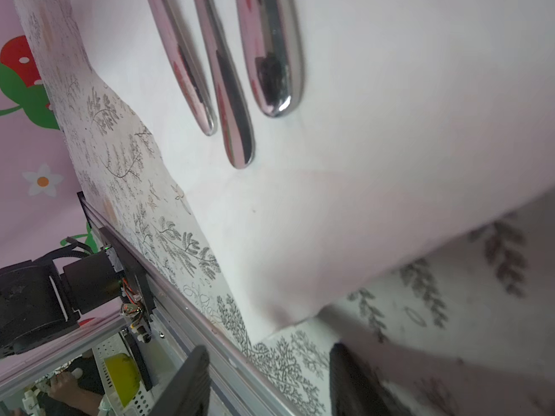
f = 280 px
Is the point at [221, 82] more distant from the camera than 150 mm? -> No.
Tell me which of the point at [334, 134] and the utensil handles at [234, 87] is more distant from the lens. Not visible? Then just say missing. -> The utensil handles at [234, 87].
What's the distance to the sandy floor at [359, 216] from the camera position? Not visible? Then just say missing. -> missing
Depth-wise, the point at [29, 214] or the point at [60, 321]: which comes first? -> The point at [60, 321].
